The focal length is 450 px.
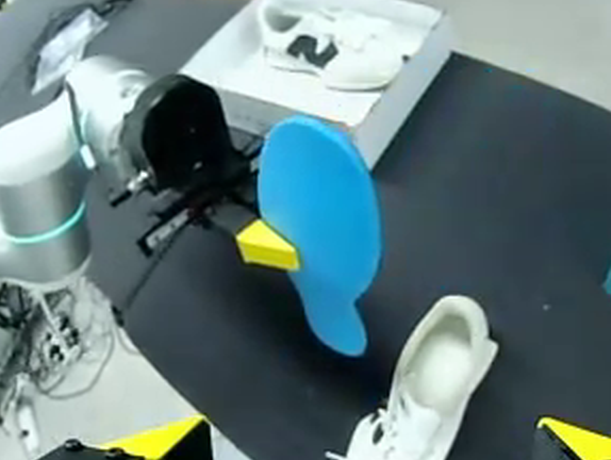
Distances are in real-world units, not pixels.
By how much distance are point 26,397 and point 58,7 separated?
5.323ft

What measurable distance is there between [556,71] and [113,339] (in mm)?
2087

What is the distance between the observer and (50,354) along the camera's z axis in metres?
1.638

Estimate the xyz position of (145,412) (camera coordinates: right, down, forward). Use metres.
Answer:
(-0.578, 0.614, 1.419)

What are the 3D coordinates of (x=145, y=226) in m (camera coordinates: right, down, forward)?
(-0.272, -0.009, 0.735)

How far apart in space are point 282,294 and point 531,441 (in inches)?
14.40

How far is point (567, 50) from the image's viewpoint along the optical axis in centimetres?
165.4

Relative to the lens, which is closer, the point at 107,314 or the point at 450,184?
the point at 450,184

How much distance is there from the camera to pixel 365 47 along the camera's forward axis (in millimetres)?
687

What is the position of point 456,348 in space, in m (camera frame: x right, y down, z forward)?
(0.159, 0.125, 0.449)

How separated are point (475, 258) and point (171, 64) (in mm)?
789

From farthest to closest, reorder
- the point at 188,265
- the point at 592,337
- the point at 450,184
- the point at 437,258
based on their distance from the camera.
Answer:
the point at 188,265 → the point at 450,184 → the point at 437,258 → the point at 592,337

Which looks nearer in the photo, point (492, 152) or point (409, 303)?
point (409, 303)

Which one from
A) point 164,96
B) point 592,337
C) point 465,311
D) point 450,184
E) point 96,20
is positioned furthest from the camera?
point 96,20

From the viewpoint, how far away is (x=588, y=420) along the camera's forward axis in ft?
1.337

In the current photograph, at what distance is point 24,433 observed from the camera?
1.519 meters

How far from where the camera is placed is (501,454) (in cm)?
42.5

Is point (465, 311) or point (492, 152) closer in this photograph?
point (465, 311)

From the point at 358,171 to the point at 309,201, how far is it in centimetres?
4.9

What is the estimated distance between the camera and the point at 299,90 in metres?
0.775

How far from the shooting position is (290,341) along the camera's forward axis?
0.565 metres

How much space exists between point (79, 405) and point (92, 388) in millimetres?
98

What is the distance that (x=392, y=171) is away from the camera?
2.092ft
